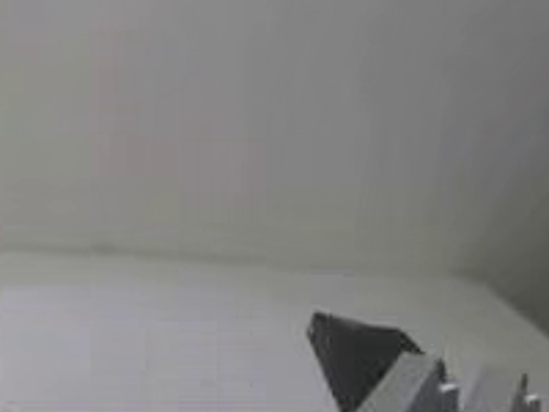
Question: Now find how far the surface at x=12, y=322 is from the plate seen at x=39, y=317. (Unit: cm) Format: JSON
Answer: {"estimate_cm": 1.6}

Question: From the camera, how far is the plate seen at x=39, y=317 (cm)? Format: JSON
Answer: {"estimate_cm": 46.1}

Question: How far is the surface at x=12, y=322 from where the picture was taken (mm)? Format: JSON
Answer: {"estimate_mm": 449}

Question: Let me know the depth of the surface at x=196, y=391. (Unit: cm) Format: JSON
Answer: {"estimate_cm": 45.2}

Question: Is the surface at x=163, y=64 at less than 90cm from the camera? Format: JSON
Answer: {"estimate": true}

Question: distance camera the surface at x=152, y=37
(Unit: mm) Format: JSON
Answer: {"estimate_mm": 605}

